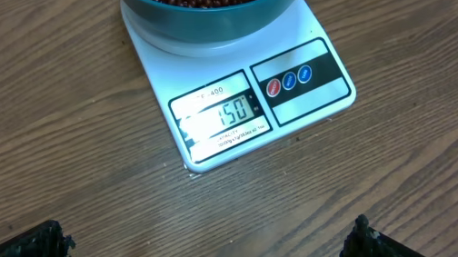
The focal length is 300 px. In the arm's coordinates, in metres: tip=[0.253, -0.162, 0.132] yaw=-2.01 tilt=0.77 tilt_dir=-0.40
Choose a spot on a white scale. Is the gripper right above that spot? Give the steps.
White scale: pixel (248, 88)
Spot straight below the gripper: (214, 232)
Gap right in the image ~ 0.027 m
Gap up in the image ~ 0.111 m
Image right, in the arm's axes = (cos(yaw), sin(yaw)) = (cos(-2.01), sin(-2.01)) = (-0.425, -0.905)
Image up, in the arm's axes = (-sin(yaw), cos(yaw)) = (0.905, -0.425)
Move = gap right * image right + gap up * image up = 0.027 * (-0.425, -0.905) + 0.111 * (0.905, -0.425) = (0.089, -0.072) m
Target = tip + move = (0.253, -0.162) + (0.089, -0.072) = (0.342, -0.234) m
Length of the move = sqrt(0.089**2 + (-0.072)**2) = 0.114 m
Lined up (within 0.02 m)? 0.114 >= 0.02, so no
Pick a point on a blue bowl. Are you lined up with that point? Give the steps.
Blue bowl: pixel (194, 24)
Spot straight below the gripper: (214, 232)
Gap right in the image ~ -0.012 m
Gap up in the image ~ 0.122 m
Image right, in the arm's axes = (cos(yaw), sin(yaw)) = (cos(-2.01), sin(-2.01)) = (-0.425, -0.905)
Image up, in the arm's axes = (-sin(yaw), cos(yaw)) = (0.905, -0.425)
Move = gap right * image right + gap up * image up = -0.012 * (-0.425, -0.905) + 0.122 * (0.905, -0.425) = (0.116, -0.041) m
Target = tip + move = (0.253, -0.162) + (0.116, -0.041) = (0.369, -0.203) m
Length of the move = sqrt(0.116**2 + (-0.041)**2) = 0.123 m
Lined up (within 0.02 m)? 0.123 >= 0.02, so no
